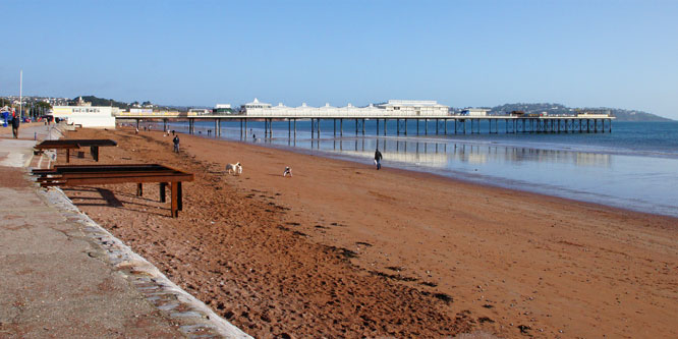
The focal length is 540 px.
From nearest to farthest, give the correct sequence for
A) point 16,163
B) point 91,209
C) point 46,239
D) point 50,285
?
point 50,285, point 46,239, point 91,209, point 16,163

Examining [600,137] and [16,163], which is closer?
[16,163]

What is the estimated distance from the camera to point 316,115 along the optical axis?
225 ft

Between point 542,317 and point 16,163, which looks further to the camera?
point 16,163

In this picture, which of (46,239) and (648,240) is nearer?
(46,239)

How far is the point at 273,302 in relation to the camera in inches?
201

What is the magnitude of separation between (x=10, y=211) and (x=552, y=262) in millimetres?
7729

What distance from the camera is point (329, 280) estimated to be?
6137 mm

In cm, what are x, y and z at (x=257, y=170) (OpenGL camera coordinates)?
(-317, -4, -2089)

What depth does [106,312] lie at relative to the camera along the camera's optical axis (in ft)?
12.7

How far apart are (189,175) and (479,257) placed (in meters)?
4.85

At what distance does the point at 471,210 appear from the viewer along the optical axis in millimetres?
13656

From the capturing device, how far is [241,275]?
589 cm

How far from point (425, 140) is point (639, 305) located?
54.2 metres

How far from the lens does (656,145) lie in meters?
58.6

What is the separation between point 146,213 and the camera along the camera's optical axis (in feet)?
29.0

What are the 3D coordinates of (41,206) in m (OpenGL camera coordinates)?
(-4.11, -0.51, -7.46)

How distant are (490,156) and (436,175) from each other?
45.3 feet

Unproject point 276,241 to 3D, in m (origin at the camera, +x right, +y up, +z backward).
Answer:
(-0.92, -1.06, -7.92)

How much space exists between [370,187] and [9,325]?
14.4 metres

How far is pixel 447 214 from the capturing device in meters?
12.7

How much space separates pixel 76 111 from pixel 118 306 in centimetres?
6741

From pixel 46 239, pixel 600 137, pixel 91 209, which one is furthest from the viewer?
pixel 600 137
